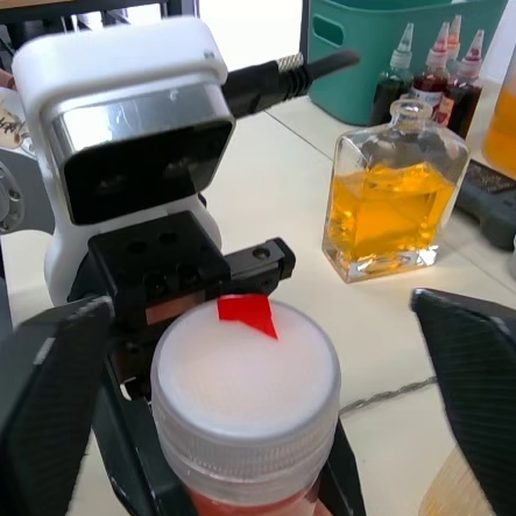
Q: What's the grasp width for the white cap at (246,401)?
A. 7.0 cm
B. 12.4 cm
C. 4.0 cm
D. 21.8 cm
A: C
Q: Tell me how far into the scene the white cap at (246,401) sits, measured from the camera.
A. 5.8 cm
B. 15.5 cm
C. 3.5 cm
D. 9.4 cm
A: D
